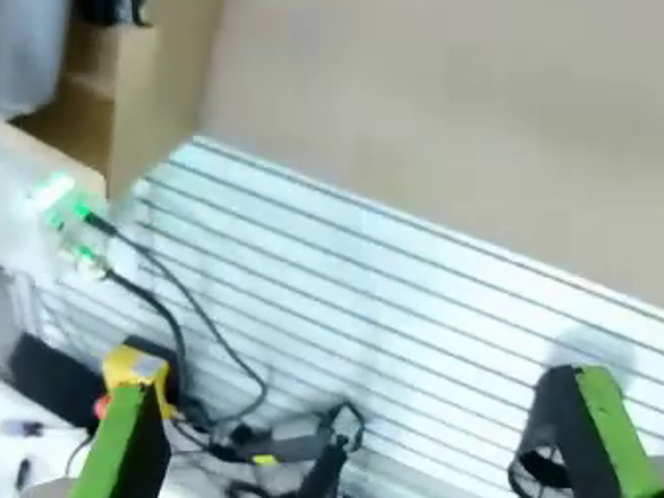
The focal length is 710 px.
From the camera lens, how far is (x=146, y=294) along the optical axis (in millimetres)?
708

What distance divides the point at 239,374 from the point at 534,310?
13.79 inches

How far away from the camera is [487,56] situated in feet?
1.103

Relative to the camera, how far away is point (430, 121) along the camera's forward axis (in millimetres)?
369

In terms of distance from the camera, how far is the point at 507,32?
325 millimetres

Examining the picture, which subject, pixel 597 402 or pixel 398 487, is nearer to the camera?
pixel 597 402

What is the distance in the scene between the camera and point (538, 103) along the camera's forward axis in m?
0.338

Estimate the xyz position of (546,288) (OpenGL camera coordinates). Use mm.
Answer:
(174, -33, -565)

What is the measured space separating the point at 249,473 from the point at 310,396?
0.157 m

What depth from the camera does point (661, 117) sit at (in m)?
0.314

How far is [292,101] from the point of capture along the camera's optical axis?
0.398m

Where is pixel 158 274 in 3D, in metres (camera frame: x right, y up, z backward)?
(-0.185, -0.028, -0.753)

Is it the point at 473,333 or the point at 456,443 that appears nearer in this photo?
the point at 473,333

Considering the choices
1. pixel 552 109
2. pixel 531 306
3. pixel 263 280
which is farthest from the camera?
pixel 263 280

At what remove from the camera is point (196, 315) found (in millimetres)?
764

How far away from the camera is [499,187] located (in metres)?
0.373

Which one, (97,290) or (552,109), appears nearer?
(552,109)

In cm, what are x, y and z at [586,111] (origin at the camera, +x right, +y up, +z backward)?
(12.4, 6.6, -33.0)

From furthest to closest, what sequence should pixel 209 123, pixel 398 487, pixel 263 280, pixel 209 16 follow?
1. pixel 398 487
2. pixel 263 280
3. pixel 209 123
4. pixel 209 16

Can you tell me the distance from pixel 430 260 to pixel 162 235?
0.932 feet

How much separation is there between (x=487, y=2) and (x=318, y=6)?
9.0 centimetres

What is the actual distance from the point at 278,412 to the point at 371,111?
49.0 centimetres

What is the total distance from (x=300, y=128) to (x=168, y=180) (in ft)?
0.995
